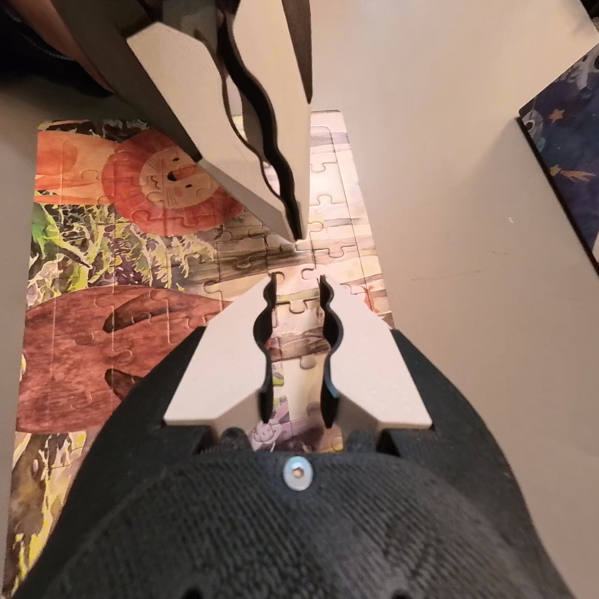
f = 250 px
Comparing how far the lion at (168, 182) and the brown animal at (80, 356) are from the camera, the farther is the lion.
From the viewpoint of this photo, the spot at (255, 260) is 7 inches away.
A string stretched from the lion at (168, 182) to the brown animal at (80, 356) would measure 5 inches.
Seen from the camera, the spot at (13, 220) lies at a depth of 6 inches.
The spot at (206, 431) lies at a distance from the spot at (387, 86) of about 11 inches.
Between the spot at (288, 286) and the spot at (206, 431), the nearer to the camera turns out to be the spot at (206, 431).
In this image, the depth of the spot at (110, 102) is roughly 7 inches.
